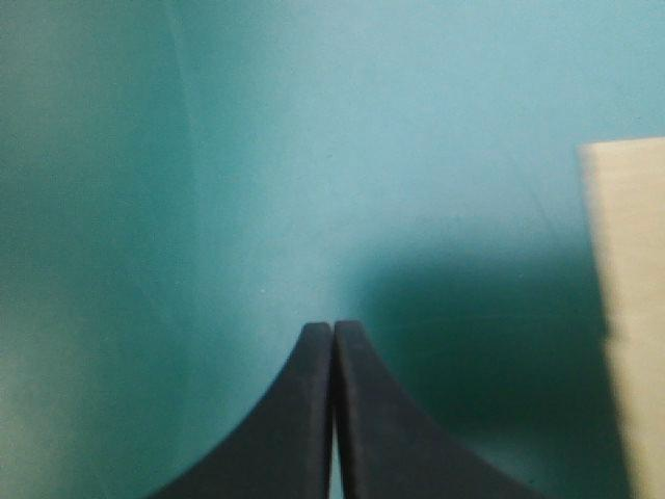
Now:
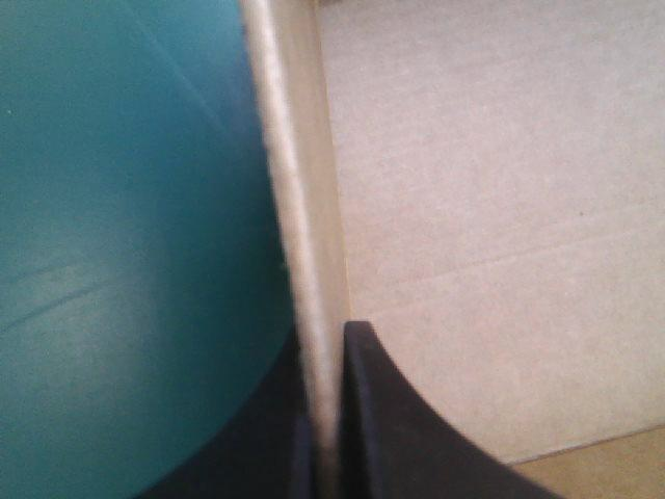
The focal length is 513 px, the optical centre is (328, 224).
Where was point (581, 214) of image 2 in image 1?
out of view
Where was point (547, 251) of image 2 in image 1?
out of view
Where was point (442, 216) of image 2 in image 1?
out of view
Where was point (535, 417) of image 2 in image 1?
out of view
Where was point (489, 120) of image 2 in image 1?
out of view
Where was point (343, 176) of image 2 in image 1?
[640, 286]
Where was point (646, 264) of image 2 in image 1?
out of view
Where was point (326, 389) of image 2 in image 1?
moved
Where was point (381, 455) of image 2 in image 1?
on the gripper
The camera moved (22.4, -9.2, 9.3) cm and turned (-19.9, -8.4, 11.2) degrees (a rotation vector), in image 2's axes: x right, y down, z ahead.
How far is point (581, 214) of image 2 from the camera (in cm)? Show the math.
In image 1: out of view, so can't triangulate
Estimated depth ~ 18.8 cm
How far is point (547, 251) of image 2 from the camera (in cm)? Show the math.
In image 1: out of view, so can't triangulate
Estimated depth ~ 18.9 cm
